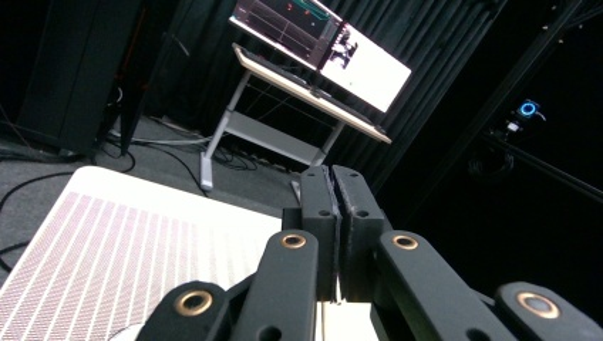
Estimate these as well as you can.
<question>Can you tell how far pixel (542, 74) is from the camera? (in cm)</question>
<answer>Approximately 150.2cm.</answer>
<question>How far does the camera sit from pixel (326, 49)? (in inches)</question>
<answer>76.2in.</answer>
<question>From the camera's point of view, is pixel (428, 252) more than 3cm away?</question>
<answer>yes</answer>
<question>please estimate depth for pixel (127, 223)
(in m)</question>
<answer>It's roughly 0.355m from the lens.</answer>
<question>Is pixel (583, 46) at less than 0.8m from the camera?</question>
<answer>no</answer>
